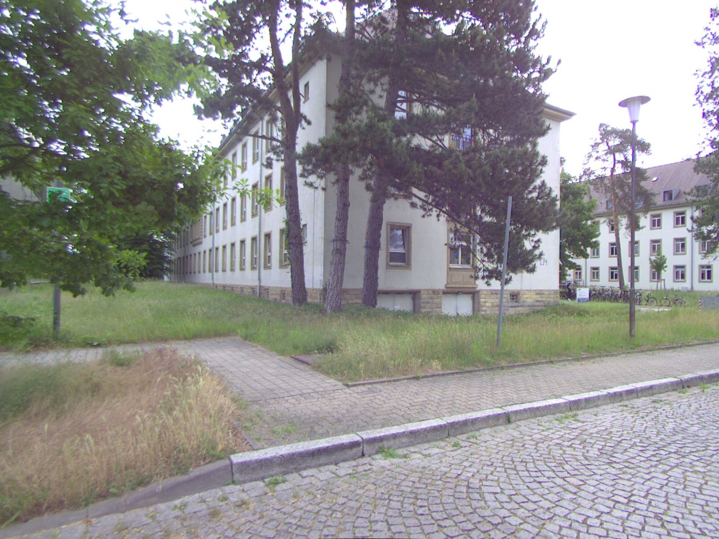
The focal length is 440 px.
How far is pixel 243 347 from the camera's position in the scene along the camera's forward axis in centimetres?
880

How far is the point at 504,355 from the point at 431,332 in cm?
131

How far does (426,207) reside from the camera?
20571 mm

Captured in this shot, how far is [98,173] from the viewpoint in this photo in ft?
15.5

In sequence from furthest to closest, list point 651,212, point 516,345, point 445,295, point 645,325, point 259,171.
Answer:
point 651,212 → point 259,171 → point 445,295 → point 645,325 → point 516,345

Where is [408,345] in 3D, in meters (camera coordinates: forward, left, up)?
(7.63, -0.85, -1.26)

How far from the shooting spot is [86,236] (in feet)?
18.4

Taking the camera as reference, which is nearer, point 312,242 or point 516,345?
point 516,345

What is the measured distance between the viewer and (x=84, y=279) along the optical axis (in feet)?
20.6

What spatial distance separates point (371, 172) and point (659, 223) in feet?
209

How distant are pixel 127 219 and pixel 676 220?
6962 cm

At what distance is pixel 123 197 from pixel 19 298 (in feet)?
37.4

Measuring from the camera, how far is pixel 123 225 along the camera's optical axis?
4.77 metres

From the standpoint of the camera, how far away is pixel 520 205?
46.4 ft

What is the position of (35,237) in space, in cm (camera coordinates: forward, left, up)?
(609, 437, 41)

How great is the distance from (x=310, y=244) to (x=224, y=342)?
12.2 metres

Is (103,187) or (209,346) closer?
(103,187)

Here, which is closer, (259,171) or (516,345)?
(516,345)

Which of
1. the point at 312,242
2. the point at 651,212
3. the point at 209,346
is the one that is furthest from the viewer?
the point at 651,212

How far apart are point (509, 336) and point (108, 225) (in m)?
6.97

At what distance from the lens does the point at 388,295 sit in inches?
886

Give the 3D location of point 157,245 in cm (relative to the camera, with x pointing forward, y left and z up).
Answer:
(4751, 2139, 244)

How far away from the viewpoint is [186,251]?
5493cm
